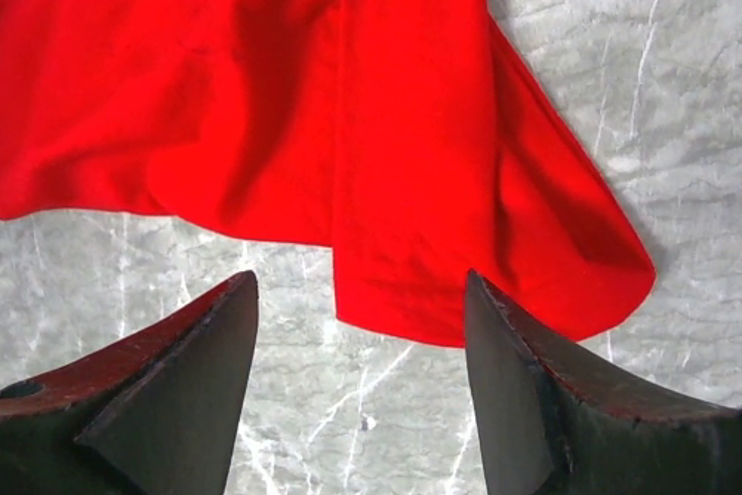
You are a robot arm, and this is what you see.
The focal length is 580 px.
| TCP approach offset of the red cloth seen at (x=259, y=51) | 10.2 cm |
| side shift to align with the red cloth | 4.0 cm left |
